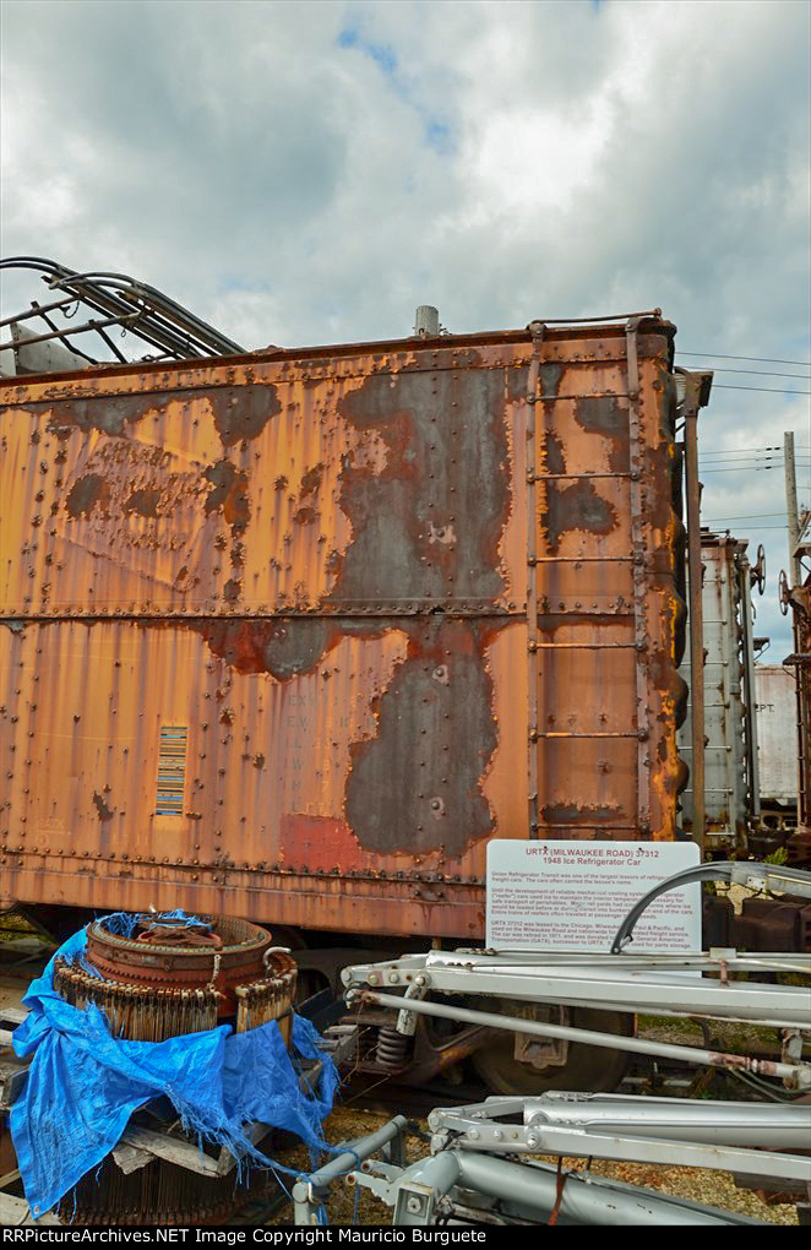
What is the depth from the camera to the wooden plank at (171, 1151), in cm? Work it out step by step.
Edges: (123, 1141), (219, 1163)
True size across the view ~ 39.8 cm
Size in pixels = sqrt((219 - 123)**2 + (1163 - 1141)**2) = 98 px
Focal length ~ 820 px
Depth = focal length * true size / size in pixels = 820 * 39.8 / 98 = 333.0 cm
